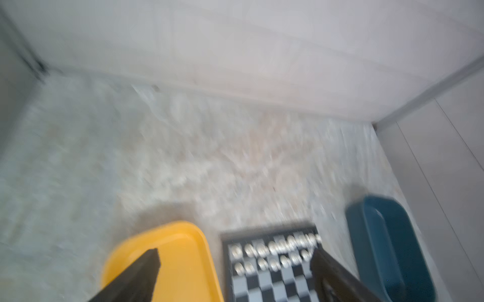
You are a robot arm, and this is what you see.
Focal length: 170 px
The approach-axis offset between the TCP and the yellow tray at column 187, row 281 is 14 centimeters.
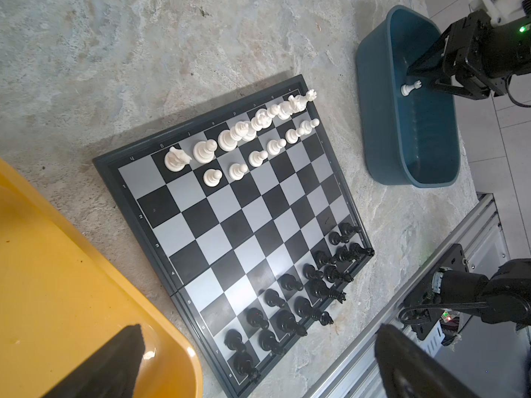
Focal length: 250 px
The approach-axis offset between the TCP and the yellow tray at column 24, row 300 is 7 centimeters.
